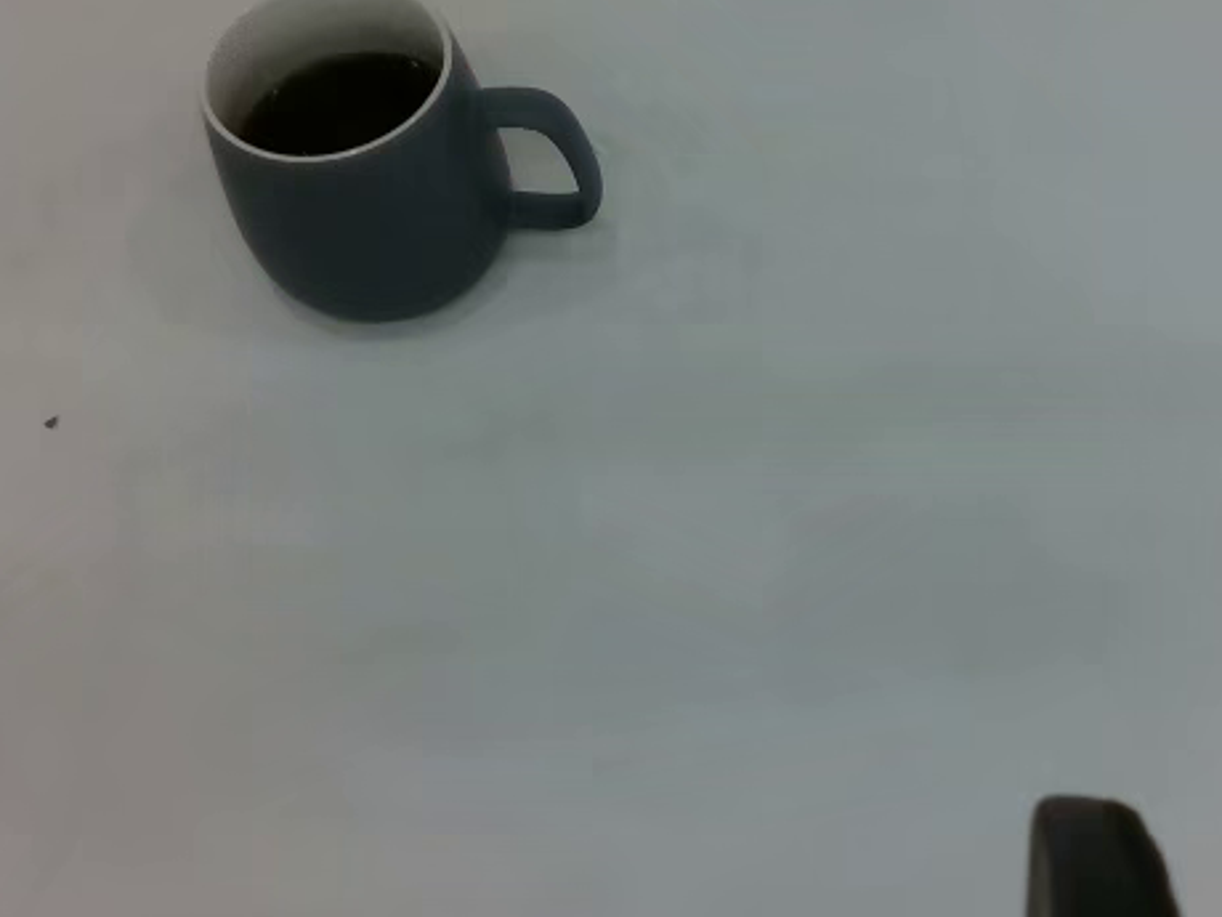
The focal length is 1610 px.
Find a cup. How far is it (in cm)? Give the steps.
Location: (367, 187)
Opposite edges: (237, 223), (477, 81)
Size in the image = sqrt((477 - 237)^2 + (223 - 81)^2) = 279 px
Physical size: about 9.4 cm
Distance from the camera = focal length * physical size / size in the image = 1610 * 9.4 / 279 = 54.2 cm
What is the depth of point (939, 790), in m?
0.494
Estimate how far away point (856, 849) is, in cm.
48.5
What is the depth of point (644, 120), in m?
0.630
